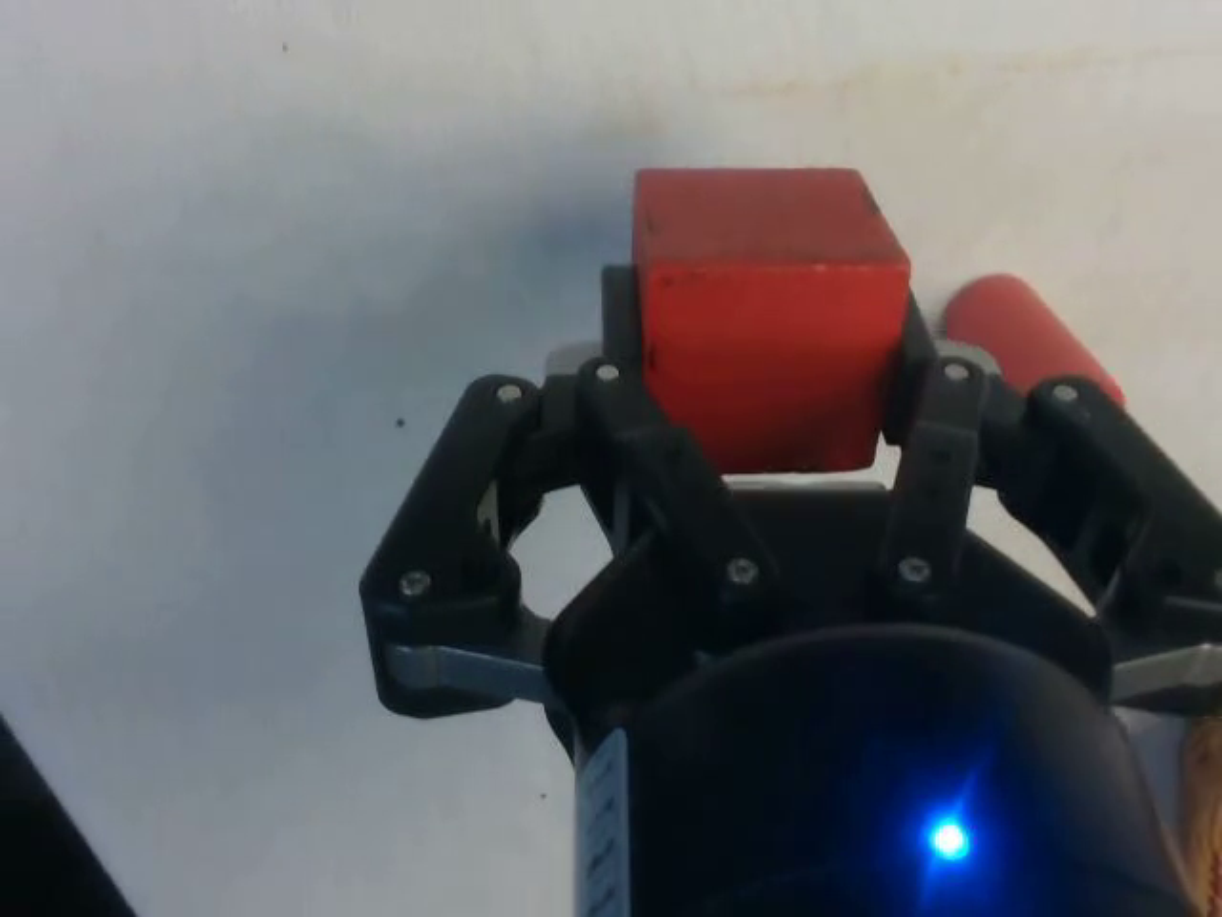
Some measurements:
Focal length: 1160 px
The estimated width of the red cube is 5.0 cm.
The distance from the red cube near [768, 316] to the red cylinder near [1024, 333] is 16.1 cm.
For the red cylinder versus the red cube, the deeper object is the red cylinder.
